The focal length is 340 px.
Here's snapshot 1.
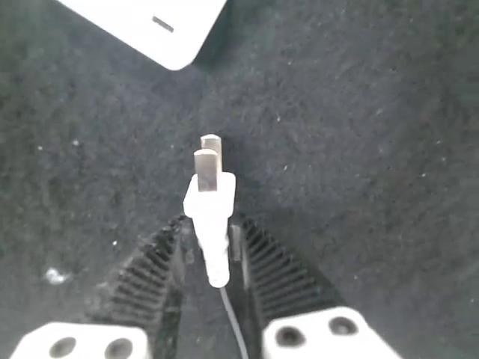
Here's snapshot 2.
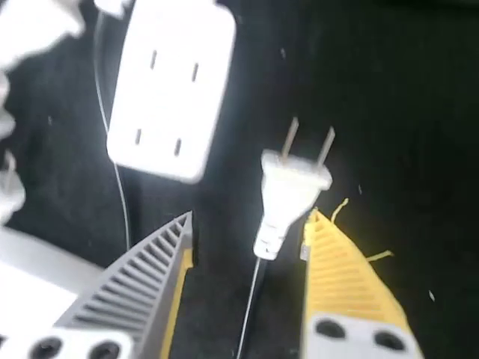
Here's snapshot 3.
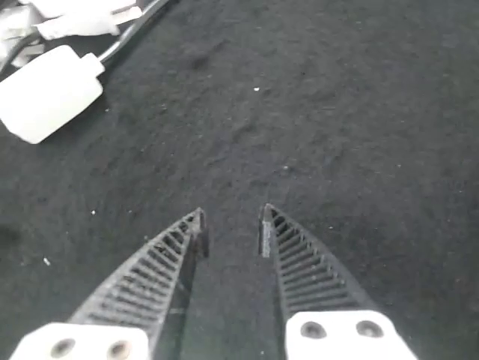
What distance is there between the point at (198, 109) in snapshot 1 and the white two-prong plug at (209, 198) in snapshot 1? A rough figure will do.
Between the point at (198, 109) in snapshot 1 and the white two-prong plug at (209, 198) in snapshot 1, the distance is 3 centimeters.
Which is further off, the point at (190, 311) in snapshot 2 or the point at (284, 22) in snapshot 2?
Depth comparison of the point at (190, 311) in snapshot 2 and the point at (284, 22) in snapshot 2: the farther is the point at (190, 311) in snapshot 2.
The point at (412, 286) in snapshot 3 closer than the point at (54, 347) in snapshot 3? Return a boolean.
False
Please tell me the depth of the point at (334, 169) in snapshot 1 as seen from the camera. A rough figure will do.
The camera depth at the point at (334, 169) in snapshot 1 is 12 centimeters.
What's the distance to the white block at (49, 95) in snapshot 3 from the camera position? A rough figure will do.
The white block at (49, 95) in snapshot 3 has a depth from the camera of 18 centimeters.
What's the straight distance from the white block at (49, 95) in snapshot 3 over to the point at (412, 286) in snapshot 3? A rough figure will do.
The segment joining the white block at (49, 95) in snapshot 3 and the point at (412, 286) in snapshot 3 has a length of 20 centimeters.
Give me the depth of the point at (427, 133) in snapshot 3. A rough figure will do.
The distance from the camera to the point at (427, 133) in snapshot 3 is 17 centimeters.
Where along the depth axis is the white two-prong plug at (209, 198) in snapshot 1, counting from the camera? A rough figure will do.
The z-distance from the camera to the white two-prong plug at (209, 198) in snapshot 1 is 10 centimeters.
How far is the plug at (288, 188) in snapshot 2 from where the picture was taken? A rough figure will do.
The depth of the plug at (288, 188) in snapshot 2 is 12 centimeters.
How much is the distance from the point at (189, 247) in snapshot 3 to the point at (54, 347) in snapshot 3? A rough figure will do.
The vector from the point at (189, 247) in snapshot 3 to the point at (54, 347) in snapshot 3 has a length of 5 centimeters.
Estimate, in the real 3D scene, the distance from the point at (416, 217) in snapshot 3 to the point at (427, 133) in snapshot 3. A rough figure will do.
The distance from the point at (416, 217) in snapshot 3 to the point at (427, 133) in snapshot 3 is 4 centimeters.
